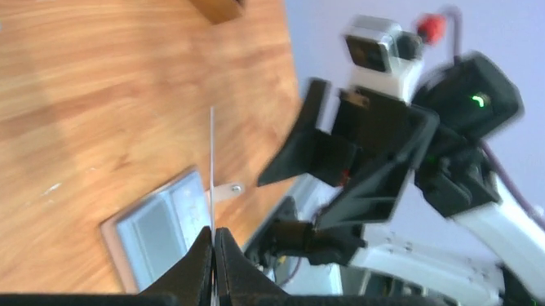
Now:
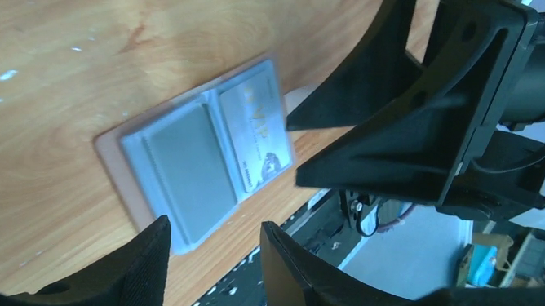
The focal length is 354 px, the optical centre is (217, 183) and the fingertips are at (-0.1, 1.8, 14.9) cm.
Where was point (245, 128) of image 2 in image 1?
[186, 215]
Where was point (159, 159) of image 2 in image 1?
[142, 237]
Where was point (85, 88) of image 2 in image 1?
[95, 193]
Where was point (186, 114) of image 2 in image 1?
[154, 206]
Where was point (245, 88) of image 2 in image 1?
[185, 188]
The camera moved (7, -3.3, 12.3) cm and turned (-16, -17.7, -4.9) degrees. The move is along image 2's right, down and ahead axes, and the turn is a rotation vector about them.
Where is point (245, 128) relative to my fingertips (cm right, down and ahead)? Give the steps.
Same point in image 1: (186, 215)
Lens distortion: small
Without the rotation = (186, 215) rotated by (16, 17.7, 4.9) degrees = (299, 116)
Parallax in x = 299 - 245 = 54 px
Pixels from centre = 299 - 217 = 82 px
Depth = (focal length * move right - pixels from centre * move ahead) / parallax = (354 * 7 - 82 * 12.3) / 54 = (2478 - 1008.6) / 54 = 1469.4 / 54 = 27.2 cm
Right of the camera = (x - centre x) * depth / focal length = (245 - 217) * 27.2 / 354 = 2.2 cm
Down from the camera = (y - centre y) * depth / focal length = (128 - 183) * 27.2 / 354 = -4.2 cm
From the fingertips = (right, down, depth) - fingertips = (2.2, -4.2, 27.2) - (-0.1, 1.8, 14.9) = (2.3, -6.0, 12.3) cm
Between the fingers? no
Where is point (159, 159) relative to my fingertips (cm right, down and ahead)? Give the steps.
Same point in image 1: (142, 237)
Lens distortion: small
Without the rotation = (142, 237) rotated by (16, 17.7, 4.9) degrees = (253, 135)
Parallax in x = 253 - 159 = 94 px
Pixels from centre = 253 - 217 = 36 px
Depth = (focal length * move right - pixels from centre * move ahead) / parallax = (354 * 7 - 36 * 12.3) / 94 = (2478 - 442.8) / 94 = 2035.2 / 94 = 21.7 cm
Right of the camera = (x - centre x) * depth / focal length = (159 - 217) * 21.7 / 354 = -3.6 cm
Down from the camera = (y - centre y) * depth / focal length = (159 - 183) * 21.7 / 354 = -1.5 cm
From the fingertips = (right, down, depth) - fingertips = (-3.6, -1.5, 21.7) - (-0.1, 1.8, 14.9) = (-3.5, -3.3, 6.8) cm
Between the fingers? no
